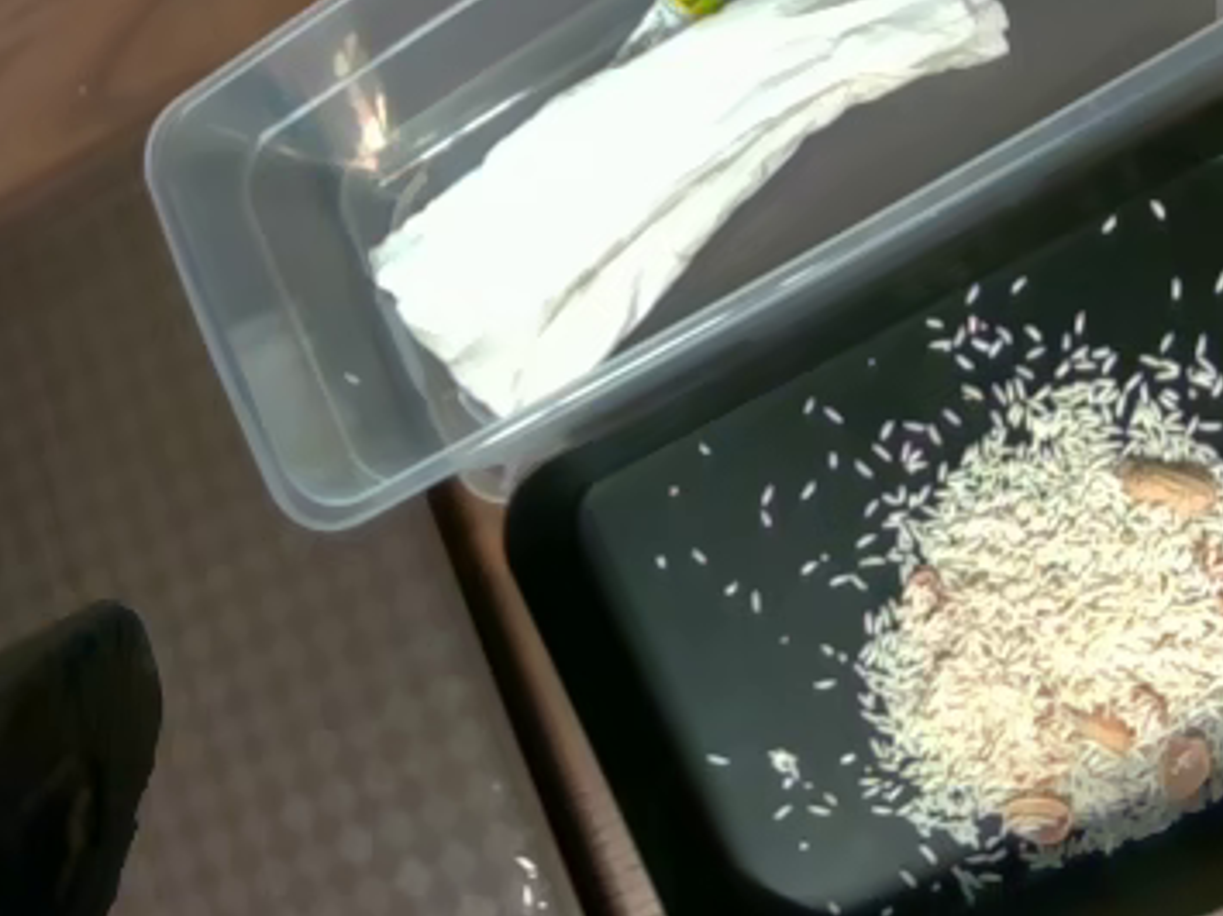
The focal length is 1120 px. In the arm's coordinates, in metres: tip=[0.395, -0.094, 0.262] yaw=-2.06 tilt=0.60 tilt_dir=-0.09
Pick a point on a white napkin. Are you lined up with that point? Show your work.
White napkin: at (532, 266)
Where the gripper would land, going straight down: (915, 511)
Gap right in the picture ≈ -0.113 m
Gap up in the picture ≈ 0.074 m
Picture right, in the arm's axes = (cos(yaw), sin(yaw)) = (cos(-2.06), sin(-2.06)) = (-0.470, -0.883)
Picture up, in the arm's axes = (-sin(yaw), cos(yaw)) = (0.883, -0.470)
Move = gap right × picture right + gap up × picture up = -0.113 × (-0.470, -0.883) + 0.074 × (0.883, -0.470) = (0.118, 0.065) m
Goal = tip + move = (0.395, -0.094) + (0.118, 0.065) = (0.513, -0.029) m
Length of the move = √(0.118² + 0.065²) = 0.135 m
Lined up (within 0.02 m)? 0.135 ≥ 0.02, so no
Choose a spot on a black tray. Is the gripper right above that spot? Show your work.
Black tray: at (683, 676)
Where the gripper would land, going straight down: (915, 511)
Gap right in the picture ≈ -0.075 m
Gap up in the picture ≈ -0.056 m
Picture right, in the arm's axes = (cos(yaw), sin(yaw)) = (cos(-2.06), sin(-2.06)) = (-0.470, -0.883)
Picture up, in the arm's axes = (-sin(yaw), cos(yaw)) = (0.883, -0.470)
Move = gap right × picture right + gap up × picture up = -0.075 × (-0.470, -0.883) + (-0.056) × (0.883, -0.470) = (-0.014, 0.093) m
Goal = tip + move = (0.395, -0.094) + (-0.014, 0.093) = (0.381, -0.001) m
Length of the move = √((-0.014)² + 0.093²) = 0.094 m
Lined up (within 0.02 m)? 0.094 ≥ 0.02, so no
